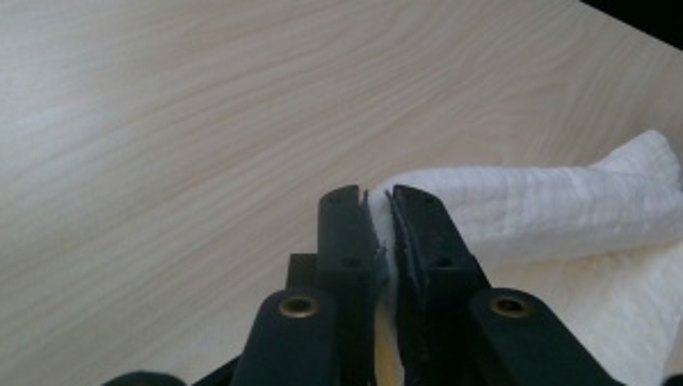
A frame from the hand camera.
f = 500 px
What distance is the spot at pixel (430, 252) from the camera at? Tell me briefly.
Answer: Estimated at 81 millimetres.
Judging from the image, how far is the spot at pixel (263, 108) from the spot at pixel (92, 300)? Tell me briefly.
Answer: Straight line: 135 millimetres.
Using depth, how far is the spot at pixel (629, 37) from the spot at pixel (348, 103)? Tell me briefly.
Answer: It comes to 340 millimetres.
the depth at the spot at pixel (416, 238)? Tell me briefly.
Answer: 85 millimetres from the camera.
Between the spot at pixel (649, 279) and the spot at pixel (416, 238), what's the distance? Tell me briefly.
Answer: 210 millimetres
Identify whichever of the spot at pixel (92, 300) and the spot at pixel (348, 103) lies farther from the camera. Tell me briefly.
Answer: The spot at pixel (348, 103), by depth.
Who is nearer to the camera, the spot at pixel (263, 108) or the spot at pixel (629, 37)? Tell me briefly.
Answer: The spot at pixel (263, 108) is closest.
